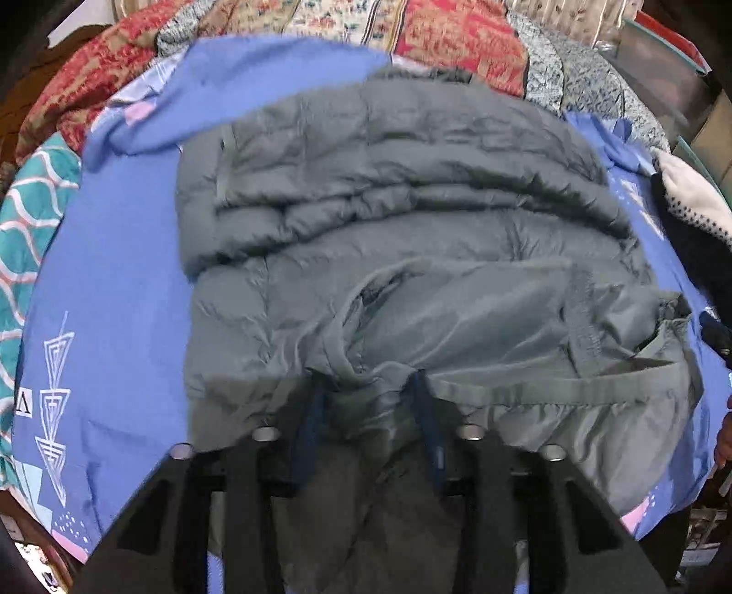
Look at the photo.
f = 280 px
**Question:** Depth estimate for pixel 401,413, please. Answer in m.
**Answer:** Approximately 0.138 m.

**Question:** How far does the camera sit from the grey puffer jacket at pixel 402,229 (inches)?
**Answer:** Roughly 6.9 in from the viewpoint.

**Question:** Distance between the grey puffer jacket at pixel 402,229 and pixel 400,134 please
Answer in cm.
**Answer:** Straight line: 8.1 cm.

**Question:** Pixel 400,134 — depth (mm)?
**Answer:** About 181 mm from the camera.

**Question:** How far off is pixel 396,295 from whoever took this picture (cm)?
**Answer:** Somewhere near 16.3 cm.

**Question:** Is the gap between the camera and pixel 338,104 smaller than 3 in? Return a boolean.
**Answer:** false

